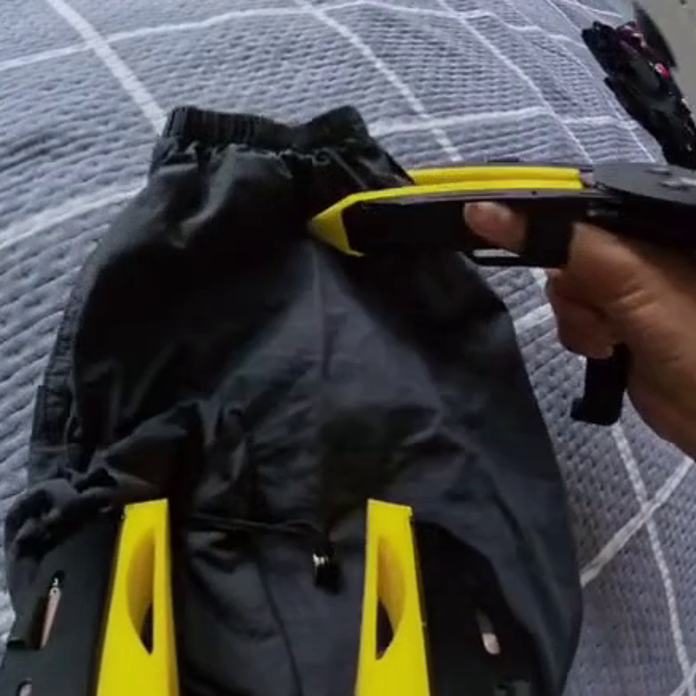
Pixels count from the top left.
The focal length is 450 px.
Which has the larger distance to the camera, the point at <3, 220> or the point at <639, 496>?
the point at <639, 496>

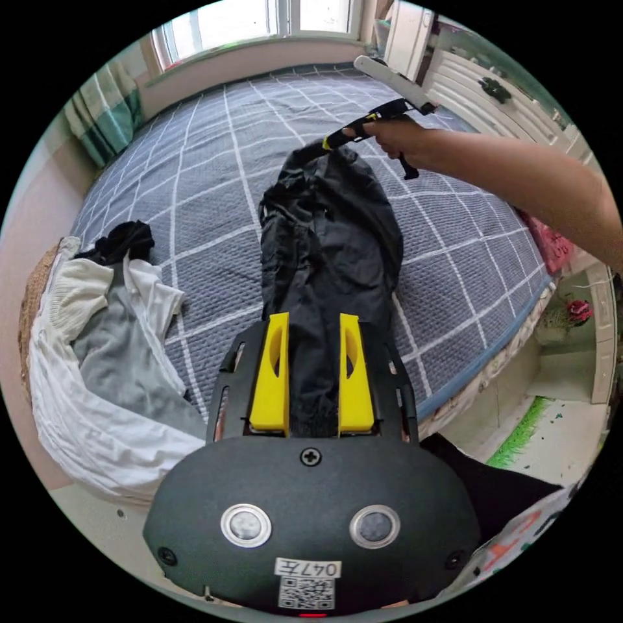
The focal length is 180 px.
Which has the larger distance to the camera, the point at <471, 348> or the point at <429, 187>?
the point at <429, 187>

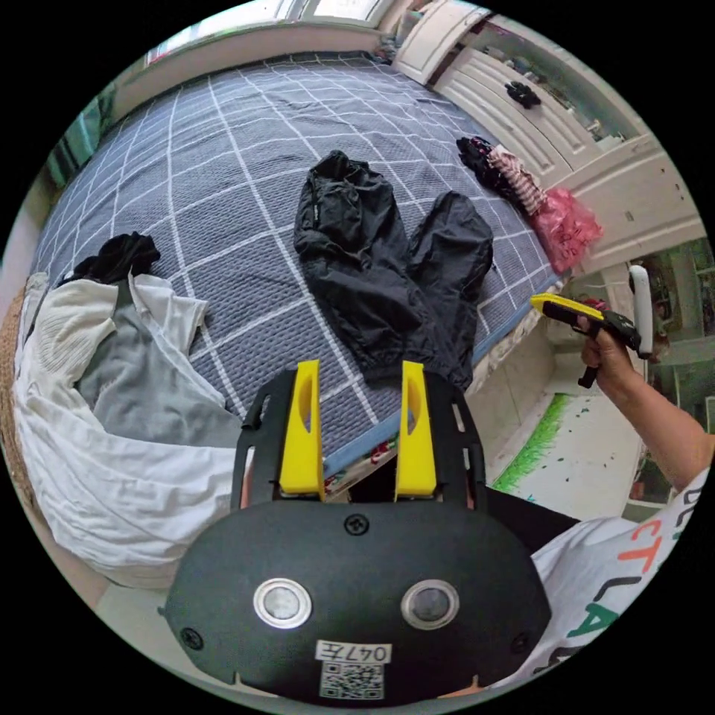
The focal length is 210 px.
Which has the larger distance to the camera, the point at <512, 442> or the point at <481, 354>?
the point at <512, 442>

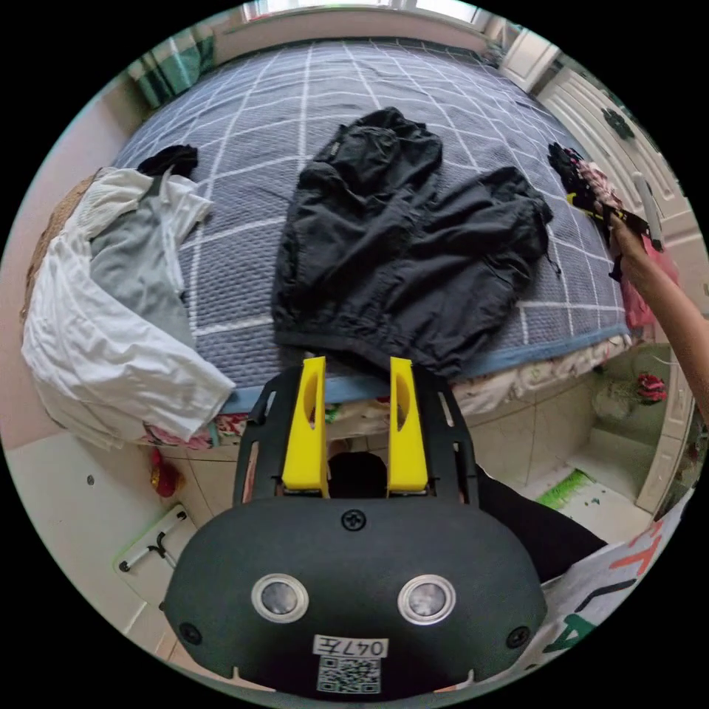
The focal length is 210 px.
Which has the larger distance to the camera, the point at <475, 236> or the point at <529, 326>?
the point at <529, 326>

